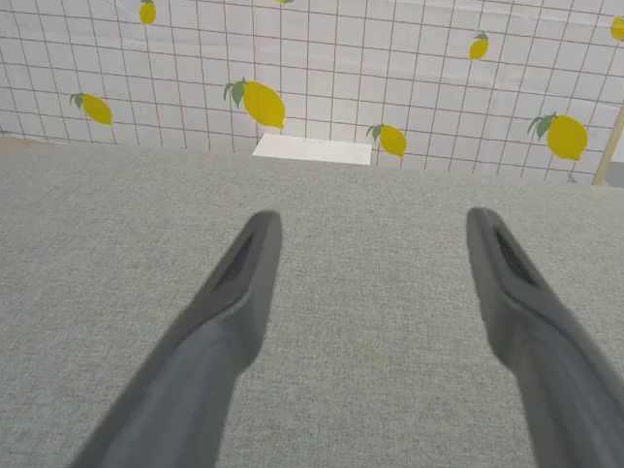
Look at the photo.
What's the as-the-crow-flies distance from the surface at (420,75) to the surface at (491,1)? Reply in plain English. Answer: Between the surface at (420,75) and the surface at (491,1), the distance is 6.8 inches.
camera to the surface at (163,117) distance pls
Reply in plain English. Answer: The range from the camera to the surface at (163,117) is 38.1 inches.
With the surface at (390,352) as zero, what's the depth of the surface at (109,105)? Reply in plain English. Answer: Along the optical axis, the surface at (109,105) is offset behind the surface at (390,352) by 28.6 inches.
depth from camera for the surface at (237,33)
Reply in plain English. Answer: The surface at (237,33) has a depth from the camera of 32.9 inches.
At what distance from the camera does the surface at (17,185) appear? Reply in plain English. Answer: Seen from the camera, the surface at (17,185) lies at a depth of 15.0 inches.
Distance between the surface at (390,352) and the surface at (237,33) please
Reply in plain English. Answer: As the crow flies, the surface at (390,352) to the surface at (237,33) is 29.5 inches.
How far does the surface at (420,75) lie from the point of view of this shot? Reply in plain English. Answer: Along the camera's viewing axis, the surface at (420,75) is 32.7 inches out.
